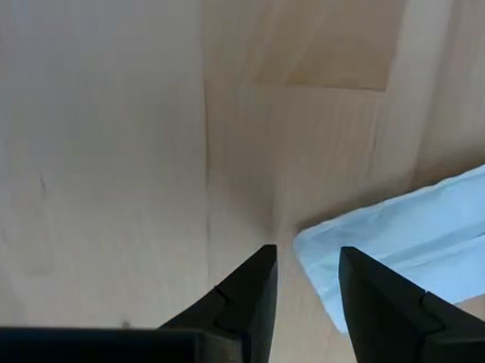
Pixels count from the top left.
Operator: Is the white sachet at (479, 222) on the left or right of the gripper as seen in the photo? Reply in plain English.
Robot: From the hand's current position, the white sachet at (479, 222) is to the right.
